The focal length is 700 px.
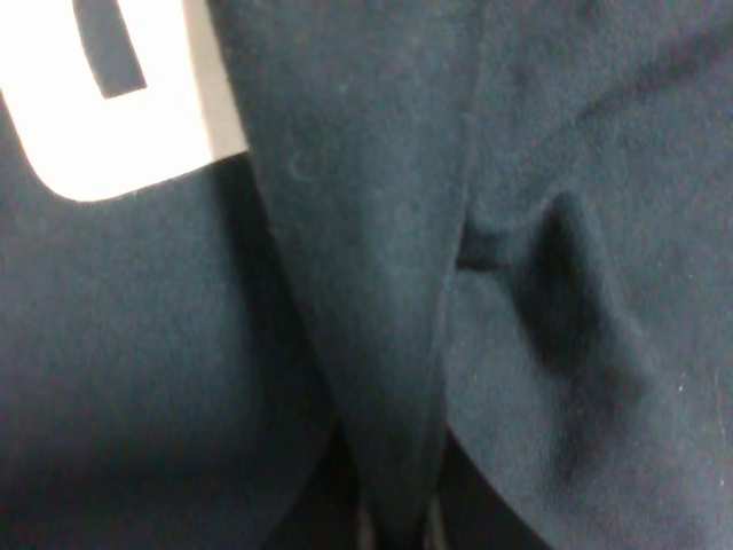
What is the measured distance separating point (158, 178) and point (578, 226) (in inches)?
3.31

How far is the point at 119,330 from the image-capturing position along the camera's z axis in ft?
0.409

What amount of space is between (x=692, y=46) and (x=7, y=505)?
15.9cm

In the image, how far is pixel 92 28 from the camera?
0.110m

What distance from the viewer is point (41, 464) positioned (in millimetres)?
127

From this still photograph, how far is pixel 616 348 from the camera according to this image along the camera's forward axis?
15.4cm

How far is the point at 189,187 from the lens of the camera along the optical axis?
0.404 ft

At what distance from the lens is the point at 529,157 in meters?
0.138

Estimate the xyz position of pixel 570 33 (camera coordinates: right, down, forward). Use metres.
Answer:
(0.038, -0.046, 0.133)

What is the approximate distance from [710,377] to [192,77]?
0.447 feet

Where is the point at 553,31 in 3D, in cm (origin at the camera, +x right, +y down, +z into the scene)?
(3.5, -4.6, 13.3)

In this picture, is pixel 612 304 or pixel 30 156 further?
pixel 612 304

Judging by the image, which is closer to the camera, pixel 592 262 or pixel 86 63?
pixel 86 63

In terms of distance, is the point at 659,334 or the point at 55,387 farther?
the point at 659,334

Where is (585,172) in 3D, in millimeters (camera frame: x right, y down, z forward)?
(45, -21, 145)

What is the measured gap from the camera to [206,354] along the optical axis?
130 mm

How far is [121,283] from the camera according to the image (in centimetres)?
12.4

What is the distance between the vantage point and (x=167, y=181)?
12.1 cm

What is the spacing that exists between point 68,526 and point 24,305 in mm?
43

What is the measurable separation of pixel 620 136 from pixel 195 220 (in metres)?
0.088

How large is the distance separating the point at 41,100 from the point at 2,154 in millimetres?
12
